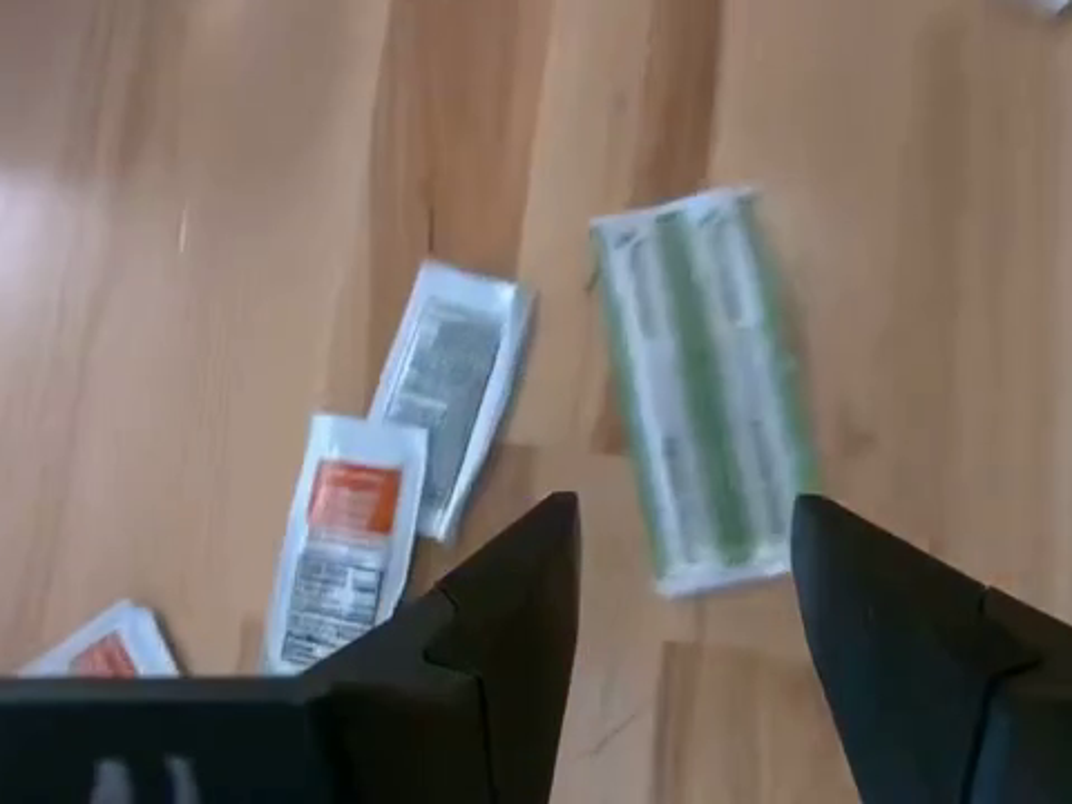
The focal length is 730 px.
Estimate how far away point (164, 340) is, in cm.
18.5
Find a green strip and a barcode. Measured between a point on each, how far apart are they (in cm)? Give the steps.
Green strip: pixel (702, 371), depth ≈ 16.9 cm
Barcode: pixel (336, 584), depth ≈ 16.9 cm
Gap in the image plane ≈ 9.9 cm
Depth gap = 16.9 - 16.9 = 0.0 cm
Distance = √(gap in the image plane² + depth gap²) = √(9.9² + 0.0²) = 9.9 cm
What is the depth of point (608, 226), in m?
0.177
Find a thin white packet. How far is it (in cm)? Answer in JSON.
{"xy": [117, 648], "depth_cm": 17.3}
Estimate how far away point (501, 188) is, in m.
0.181
